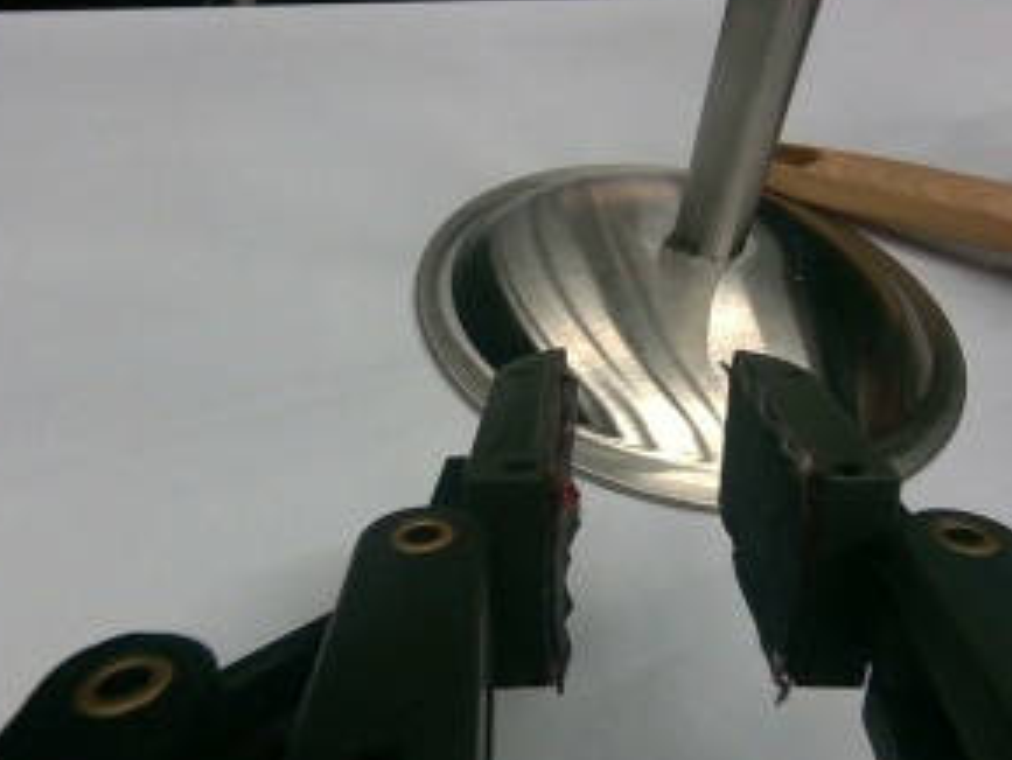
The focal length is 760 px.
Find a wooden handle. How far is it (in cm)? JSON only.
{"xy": [926, 201], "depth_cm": 23.4}
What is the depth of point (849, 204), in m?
0.245
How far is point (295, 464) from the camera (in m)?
0.153
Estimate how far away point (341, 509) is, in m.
0.146
